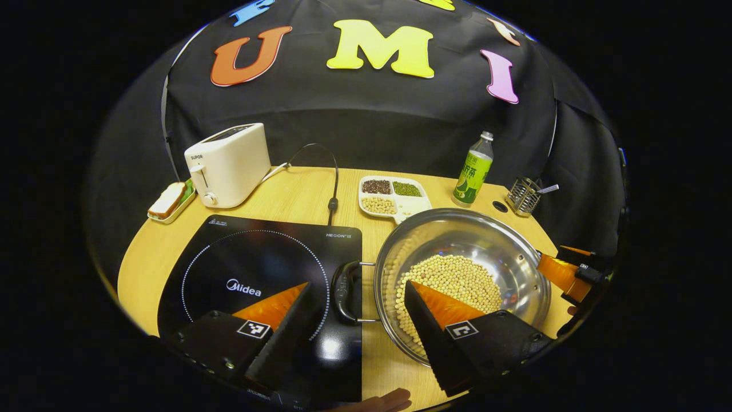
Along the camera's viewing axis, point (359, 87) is 0.438 meters out.
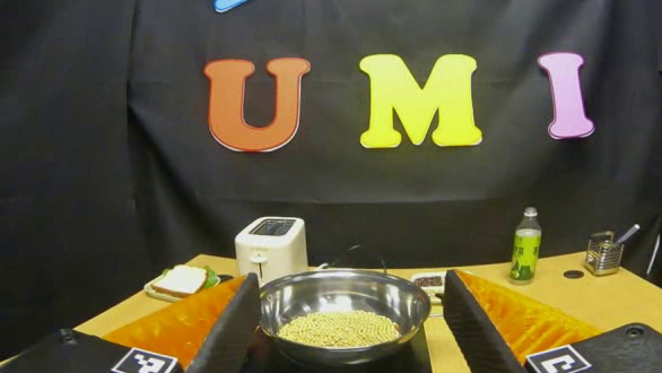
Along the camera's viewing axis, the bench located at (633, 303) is 0.463 meters out.
